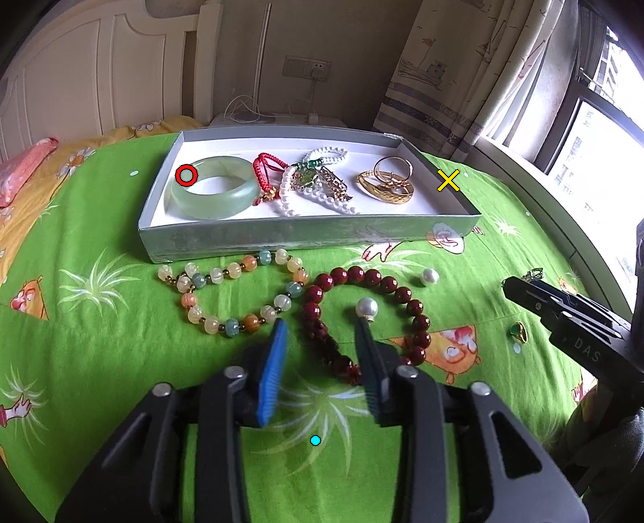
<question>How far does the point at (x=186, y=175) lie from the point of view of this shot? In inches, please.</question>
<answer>About 7.1 inches.</answer>
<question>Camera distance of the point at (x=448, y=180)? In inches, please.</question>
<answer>About 9.8 inches.</answer>
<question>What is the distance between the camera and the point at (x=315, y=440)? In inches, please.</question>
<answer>About 3.8 inches.</answer>
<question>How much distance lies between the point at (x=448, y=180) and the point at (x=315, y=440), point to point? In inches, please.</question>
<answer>About 10.9 inches.</answer>
